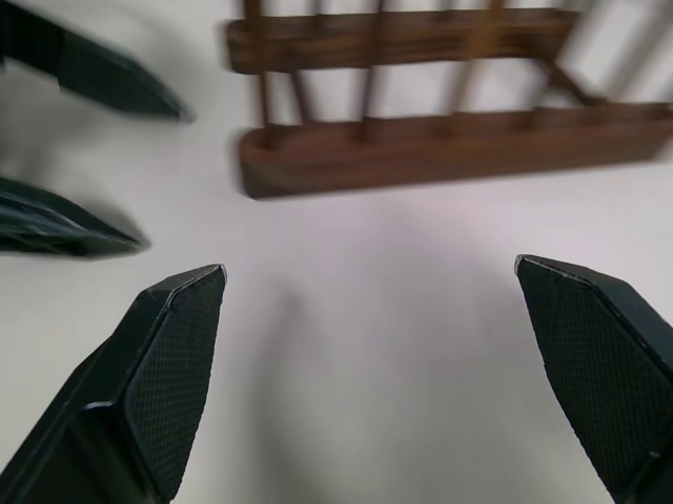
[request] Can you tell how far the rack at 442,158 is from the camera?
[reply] approx. 17.9 cm
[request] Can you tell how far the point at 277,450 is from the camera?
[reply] approx. 11.6 cm
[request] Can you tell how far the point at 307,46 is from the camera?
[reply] approx. 23.4 cm
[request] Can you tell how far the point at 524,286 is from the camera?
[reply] approx. 10.0 cm
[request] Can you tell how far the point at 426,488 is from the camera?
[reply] approx. 11.0 cm
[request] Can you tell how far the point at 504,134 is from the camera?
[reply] approx. 18.1 cm
